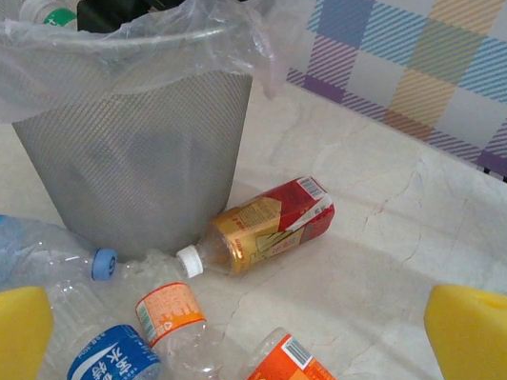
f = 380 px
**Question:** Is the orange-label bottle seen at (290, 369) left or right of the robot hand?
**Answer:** right

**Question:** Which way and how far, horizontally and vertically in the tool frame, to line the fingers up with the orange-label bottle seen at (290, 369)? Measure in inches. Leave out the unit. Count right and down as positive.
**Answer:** 1.7, 8.0

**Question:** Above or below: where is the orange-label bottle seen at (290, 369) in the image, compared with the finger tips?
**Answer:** below

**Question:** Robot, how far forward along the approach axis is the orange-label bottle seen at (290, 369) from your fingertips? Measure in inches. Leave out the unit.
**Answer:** 5.0

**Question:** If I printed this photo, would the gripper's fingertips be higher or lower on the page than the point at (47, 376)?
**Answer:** higher

